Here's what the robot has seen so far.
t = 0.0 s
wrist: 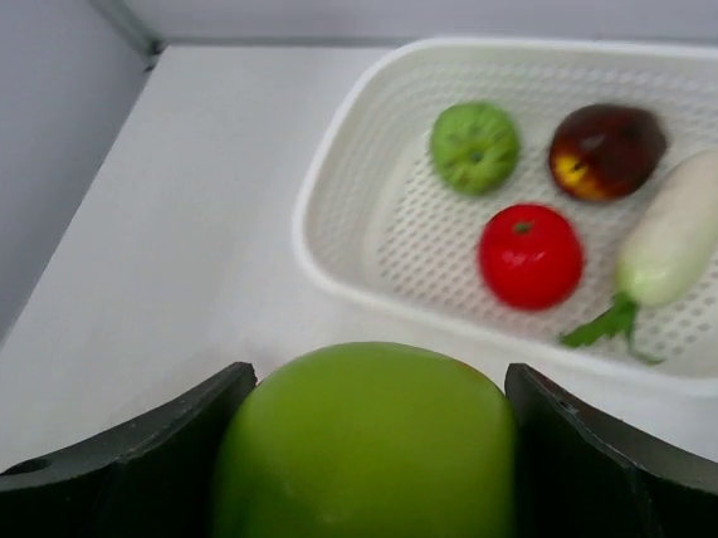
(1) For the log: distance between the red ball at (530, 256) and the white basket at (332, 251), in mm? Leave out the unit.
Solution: 164
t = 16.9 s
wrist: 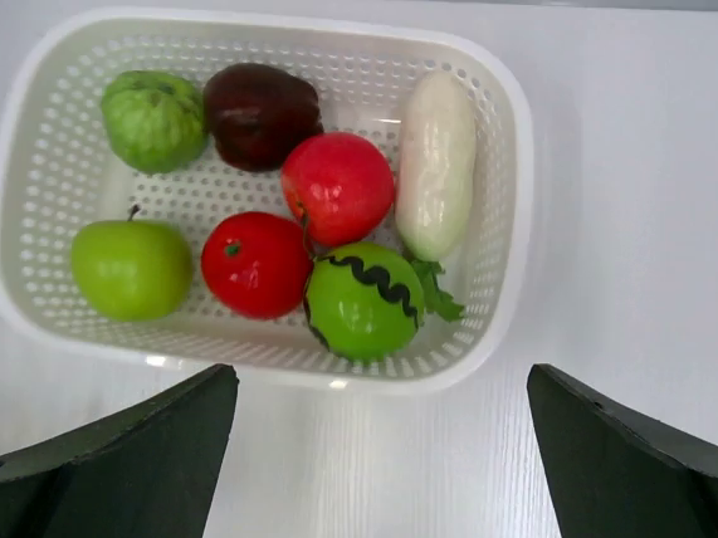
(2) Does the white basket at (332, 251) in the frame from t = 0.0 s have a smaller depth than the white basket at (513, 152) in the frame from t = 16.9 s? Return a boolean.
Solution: false
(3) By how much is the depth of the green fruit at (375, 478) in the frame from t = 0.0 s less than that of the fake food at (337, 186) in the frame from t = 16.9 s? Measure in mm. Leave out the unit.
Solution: 237
